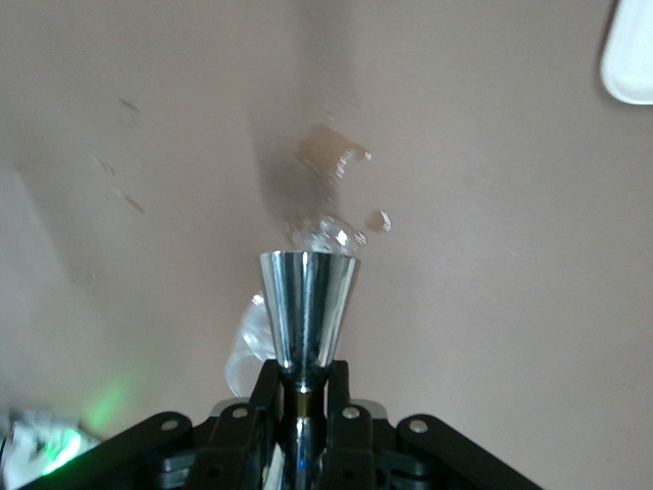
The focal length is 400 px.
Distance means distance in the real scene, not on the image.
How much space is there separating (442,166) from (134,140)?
317 millimetres

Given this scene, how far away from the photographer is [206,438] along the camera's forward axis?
11.2 centimetres

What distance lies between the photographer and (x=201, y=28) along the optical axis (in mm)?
346

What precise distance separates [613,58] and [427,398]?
1.385 ft

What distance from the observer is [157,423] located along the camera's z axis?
0.11 m

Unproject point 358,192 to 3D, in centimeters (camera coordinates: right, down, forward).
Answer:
(2.9, -5.7, 39.6)

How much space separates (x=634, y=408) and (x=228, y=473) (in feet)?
1.84

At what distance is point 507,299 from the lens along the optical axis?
16.74 inches

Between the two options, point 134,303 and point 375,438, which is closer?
point 375,438

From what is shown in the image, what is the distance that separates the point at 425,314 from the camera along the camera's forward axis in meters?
0.46

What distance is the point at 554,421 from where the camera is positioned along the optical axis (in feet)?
1.65

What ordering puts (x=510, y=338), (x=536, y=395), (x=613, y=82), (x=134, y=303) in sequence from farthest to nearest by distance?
(x=134, y=303), (x=536, y=395), (x=510, y=338), (x=613, y=82)

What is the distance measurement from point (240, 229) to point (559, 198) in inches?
12.78

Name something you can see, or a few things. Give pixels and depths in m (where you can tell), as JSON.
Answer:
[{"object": "glass", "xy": [324, 234]}, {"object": "cup", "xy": [306, 301], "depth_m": 0.139}]

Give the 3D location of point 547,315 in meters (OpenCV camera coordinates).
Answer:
(0.236, 0.072, 0.426)

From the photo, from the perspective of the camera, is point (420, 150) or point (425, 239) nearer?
point (420, 150)

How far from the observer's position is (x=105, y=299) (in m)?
0.55

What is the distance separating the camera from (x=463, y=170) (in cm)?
36.5
